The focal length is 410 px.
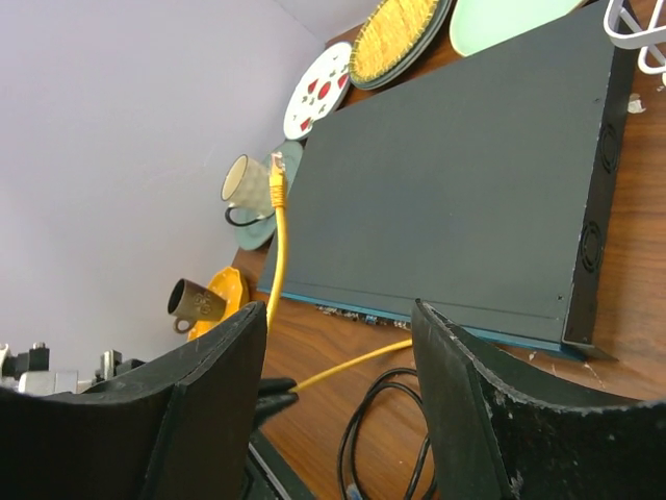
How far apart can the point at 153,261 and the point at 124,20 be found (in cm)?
41.4

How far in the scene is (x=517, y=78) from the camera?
0.365 metres

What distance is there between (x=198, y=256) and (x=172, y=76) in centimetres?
33.4

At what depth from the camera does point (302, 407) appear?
1.637ft

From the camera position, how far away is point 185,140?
763 millimetres

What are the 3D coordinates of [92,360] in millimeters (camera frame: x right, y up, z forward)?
(-448, -187, 728)

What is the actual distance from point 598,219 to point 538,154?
2.68 inches

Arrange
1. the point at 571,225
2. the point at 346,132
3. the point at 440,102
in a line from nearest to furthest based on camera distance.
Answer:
the point at 571,225
the point at 440,102
the point at 346,132

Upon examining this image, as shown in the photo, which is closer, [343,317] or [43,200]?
[343,317]

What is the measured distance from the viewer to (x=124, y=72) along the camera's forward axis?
0.689m

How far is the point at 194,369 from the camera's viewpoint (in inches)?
3.22

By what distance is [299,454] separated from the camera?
473 millimetres

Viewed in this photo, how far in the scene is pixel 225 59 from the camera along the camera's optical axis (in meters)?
0.782

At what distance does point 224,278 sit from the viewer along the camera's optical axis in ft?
2.505

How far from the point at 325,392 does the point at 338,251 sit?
6.51 inches

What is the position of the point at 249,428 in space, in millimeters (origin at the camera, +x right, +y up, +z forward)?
(-27, -49, 117)

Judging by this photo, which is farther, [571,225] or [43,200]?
[43,200]
